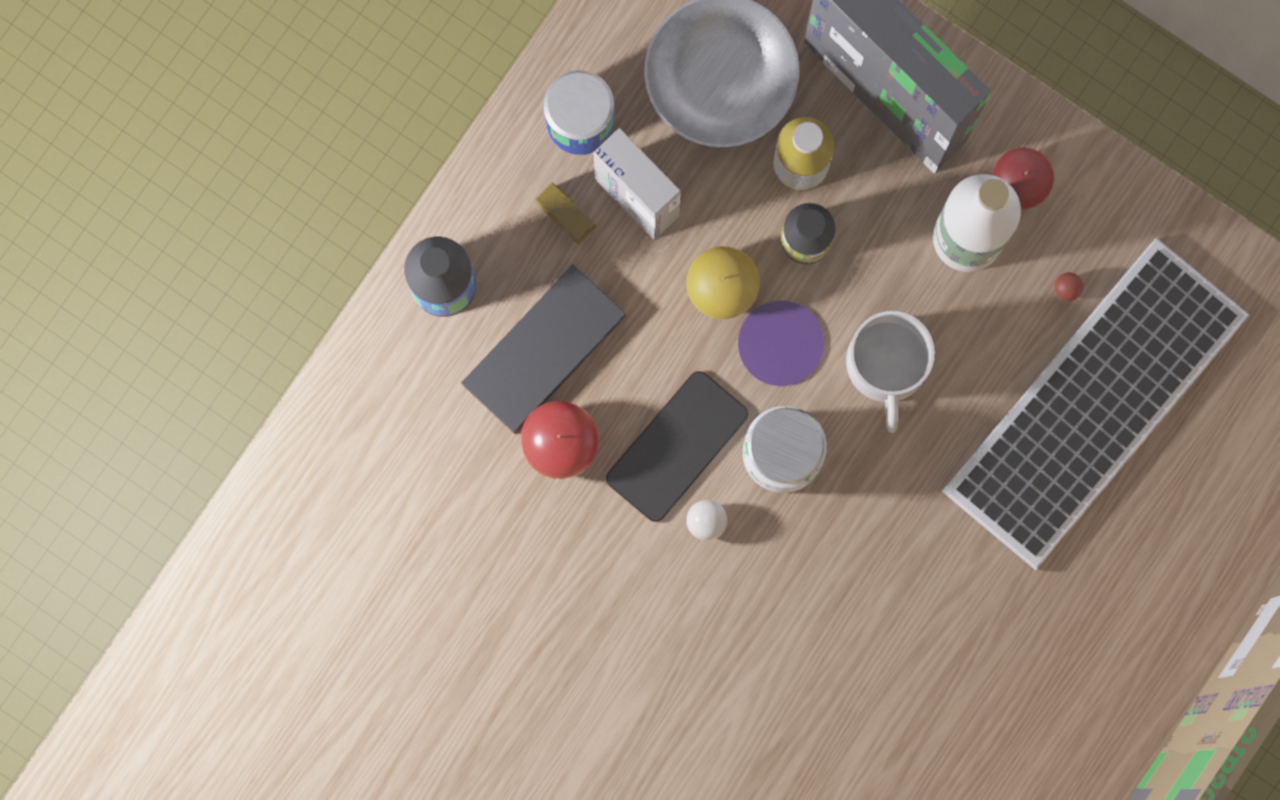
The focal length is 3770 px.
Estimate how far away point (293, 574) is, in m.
4.03
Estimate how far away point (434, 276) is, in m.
3.88
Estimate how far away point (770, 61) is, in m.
4.07
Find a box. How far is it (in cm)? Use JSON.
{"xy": [637, 184], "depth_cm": 388.9}
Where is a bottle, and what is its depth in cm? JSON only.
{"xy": [808, 233], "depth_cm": 394.8}
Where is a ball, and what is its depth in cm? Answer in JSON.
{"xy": [1069, 286], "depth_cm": 402.6}
